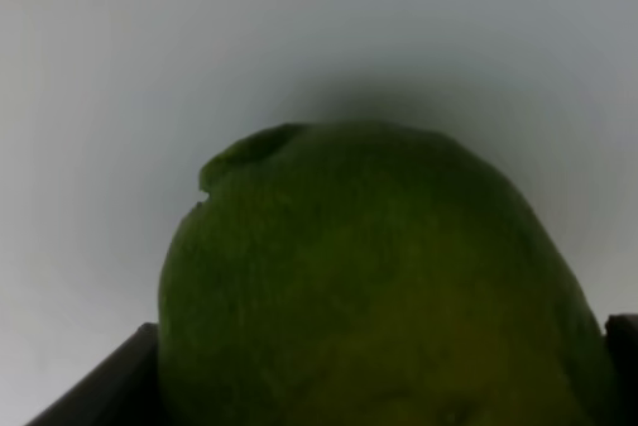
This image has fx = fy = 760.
- gap between jaw tips and the green fruit seen at (380, 291)? In cm, please. Round it.
= 4
